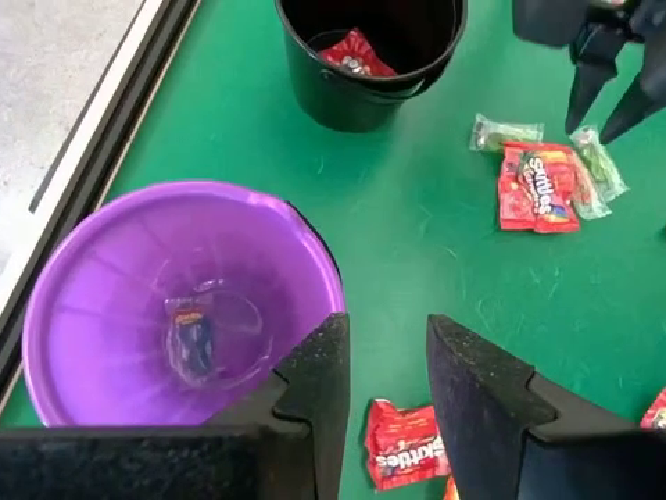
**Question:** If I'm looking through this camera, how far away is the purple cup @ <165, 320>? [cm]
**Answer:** 35.8 cm

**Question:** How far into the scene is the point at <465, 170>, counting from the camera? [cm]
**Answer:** 43.3 cm

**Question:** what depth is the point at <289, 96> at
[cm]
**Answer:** 42.8 cm

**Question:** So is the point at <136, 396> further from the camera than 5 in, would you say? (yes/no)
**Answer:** Yes

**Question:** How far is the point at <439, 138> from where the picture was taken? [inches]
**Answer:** 17.2 in

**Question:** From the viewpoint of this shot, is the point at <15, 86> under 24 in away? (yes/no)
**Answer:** No

